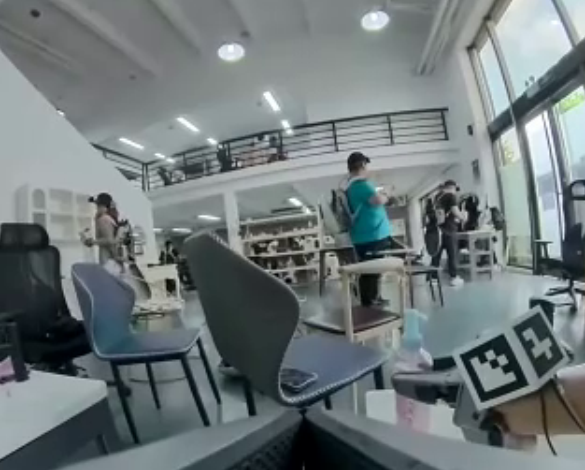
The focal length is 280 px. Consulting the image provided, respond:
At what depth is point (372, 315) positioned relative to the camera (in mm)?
1233

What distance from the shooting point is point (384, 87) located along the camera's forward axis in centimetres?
555.7

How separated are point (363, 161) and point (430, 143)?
3.271 m

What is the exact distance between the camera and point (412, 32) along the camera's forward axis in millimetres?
4957

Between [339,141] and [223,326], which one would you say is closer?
[223,326]

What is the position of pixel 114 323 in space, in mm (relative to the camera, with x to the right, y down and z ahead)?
(-793, 373, 1094)

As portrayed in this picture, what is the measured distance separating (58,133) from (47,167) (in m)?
0.532

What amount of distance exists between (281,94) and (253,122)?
90.8 cm

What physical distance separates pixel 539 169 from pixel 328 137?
392.3 centimetres

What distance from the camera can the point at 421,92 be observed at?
5437 mm

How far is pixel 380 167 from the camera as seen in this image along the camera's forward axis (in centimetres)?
557.9

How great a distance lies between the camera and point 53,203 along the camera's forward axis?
8.808 feet

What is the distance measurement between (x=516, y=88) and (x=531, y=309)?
507.6cm

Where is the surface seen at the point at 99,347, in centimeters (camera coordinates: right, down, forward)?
(-77.8, 43.1, 94.7)

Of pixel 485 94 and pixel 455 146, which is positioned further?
pixel 455 146

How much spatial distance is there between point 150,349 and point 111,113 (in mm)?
7137

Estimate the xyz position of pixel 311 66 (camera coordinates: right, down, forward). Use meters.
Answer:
(0.390, -3.637, 5.725)

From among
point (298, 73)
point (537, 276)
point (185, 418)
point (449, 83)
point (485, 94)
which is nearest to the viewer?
point (185, 418)

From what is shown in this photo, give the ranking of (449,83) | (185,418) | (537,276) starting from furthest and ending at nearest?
(449,83) → (537,276) → (185,418)

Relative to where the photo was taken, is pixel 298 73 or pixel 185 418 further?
pixel 298 73

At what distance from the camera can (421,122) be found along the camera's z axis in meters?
5.441

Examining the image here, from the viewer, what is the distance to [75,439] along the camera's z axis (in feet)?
1.451

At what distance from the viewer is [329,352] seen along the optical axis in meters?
0.812
